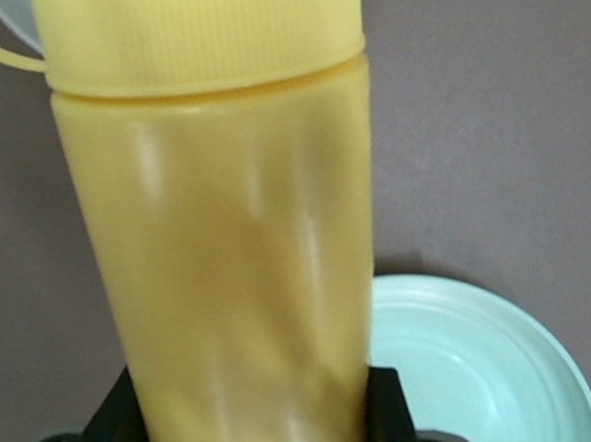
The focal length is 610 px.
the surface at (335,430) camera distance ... 113 mm.
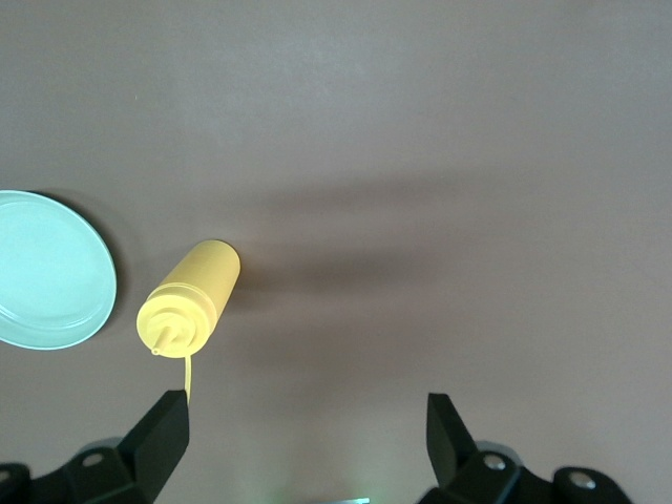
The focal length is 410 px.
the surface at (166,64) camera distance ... 431 mm.
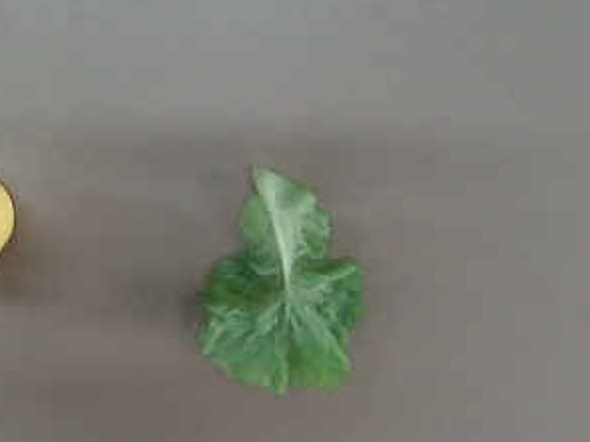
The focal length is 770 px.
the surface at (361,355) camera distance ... 584 mm.
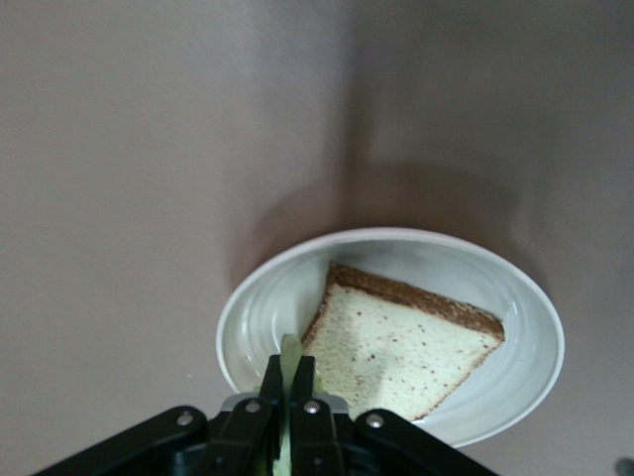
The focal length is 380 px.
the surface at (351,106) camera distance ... 169 mm.
